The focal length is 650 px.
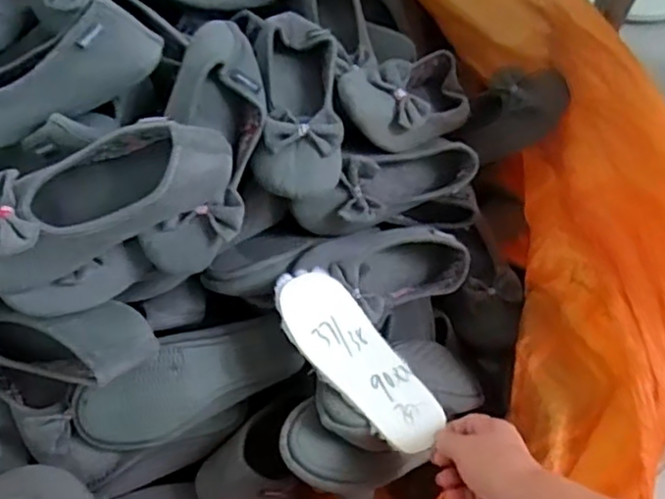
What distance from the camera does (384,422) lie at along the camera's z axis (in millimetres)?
582

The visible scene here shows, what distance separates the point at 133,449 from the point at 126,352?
0.400 feet

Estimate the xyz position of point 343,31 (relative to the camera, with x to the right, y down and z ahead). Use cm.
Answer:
(1.4, -26.6, 80.4)

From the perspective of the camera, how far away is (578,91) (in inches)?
30.98

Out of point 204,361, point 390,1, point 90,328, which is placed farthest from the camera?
point 390,1

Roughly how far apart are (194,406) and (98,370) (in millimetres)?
114

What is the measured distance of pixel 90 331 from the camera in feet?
1.89

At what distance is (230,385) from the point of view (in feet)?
2.12

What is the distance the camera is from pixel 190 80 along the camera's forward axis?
0.60 meters

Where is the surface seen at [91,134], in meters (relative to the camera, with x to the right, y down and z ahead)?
(-0.213, -0.101, 0.575)

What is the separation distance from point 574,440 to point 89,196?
509 millimetres

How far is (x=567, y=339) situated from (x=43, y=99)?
0.58 m

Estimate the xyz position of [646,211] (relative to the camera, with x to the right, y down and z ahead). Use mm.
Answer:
(325, -39, 684)

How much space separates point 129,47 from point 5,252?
0.22 metres

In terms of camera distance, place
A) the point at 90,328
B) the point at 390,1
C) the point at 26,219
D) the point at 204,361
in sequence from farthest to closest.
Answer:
the point at 390,1
the point at 204,361
the point at 90,328
the point at 26,219

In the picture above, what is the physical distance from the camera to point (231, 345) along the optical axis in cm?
65.7

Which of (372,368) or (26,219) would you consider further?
(372,368)

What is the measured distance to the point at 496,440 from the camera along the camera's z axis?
51.0 centimetres

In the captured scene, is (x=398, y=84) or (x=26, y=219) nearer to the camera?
(x=26, y=219)

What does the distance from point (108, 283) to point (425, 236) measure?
0.34m

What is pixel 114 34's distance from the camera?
1.923 feet

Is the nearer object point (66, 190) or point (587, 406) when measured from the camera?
point (66, 190)

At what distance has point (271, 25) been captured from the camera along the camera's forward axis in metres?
0.69
